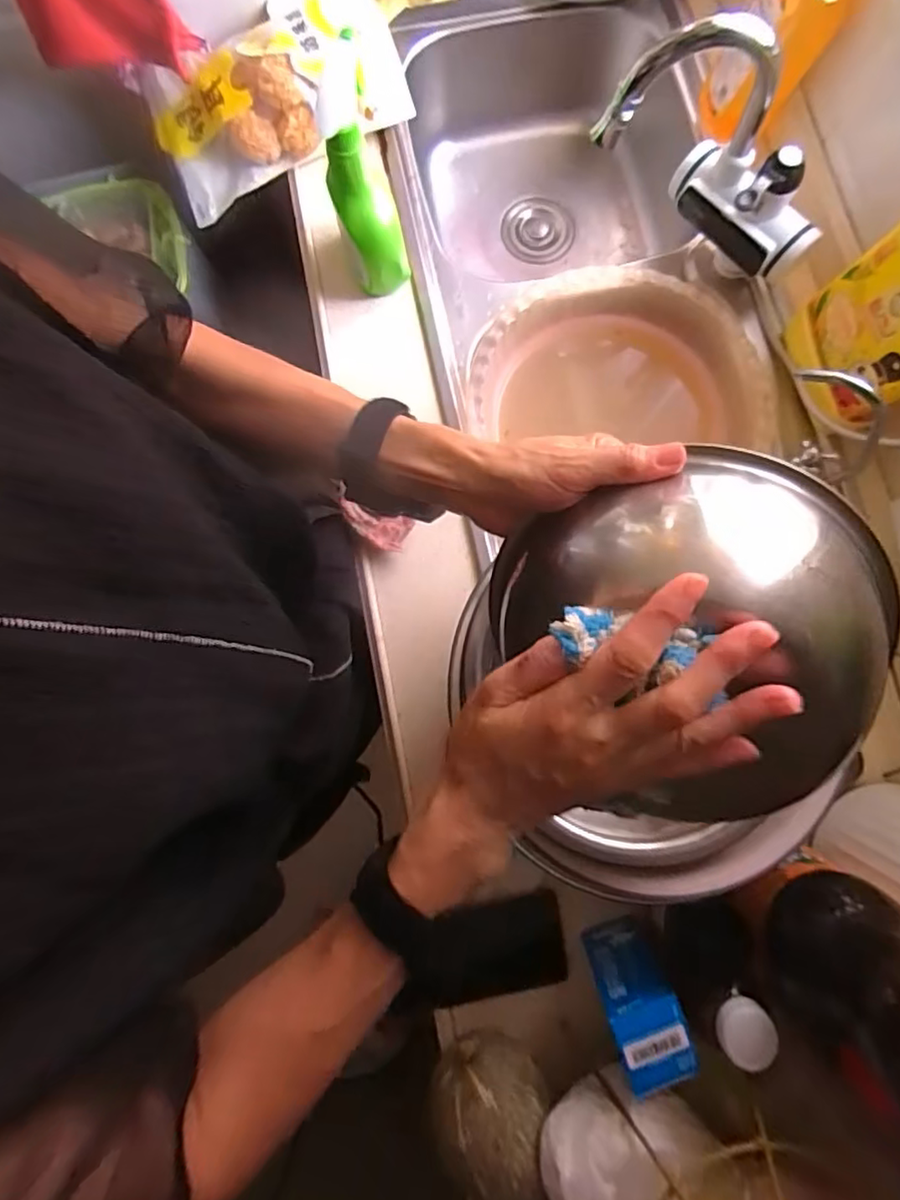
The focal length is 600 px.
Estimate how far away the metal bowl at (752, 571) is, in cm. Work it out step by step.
Edges: (488, 620), (899, 620)
True span ~ 20.7 cm
Span in pixels = 899 - 488 = 411 px
Distance from the camera = focal length * true span / span in pixels = 600 * 20.7 / 411 = 30.2 cm
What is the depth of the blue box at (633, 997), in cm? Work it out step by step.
Edges: (611, 921), (669, 1089)
True span ~ 14.9 cm
Span in pixels = sqrt((669 - 611)**2 + (1089 - 921)**2) = 178 px
Distance from the camera = focal length * true span / span in pixels = 600 * 14.9 / 178 = 50.2 cm
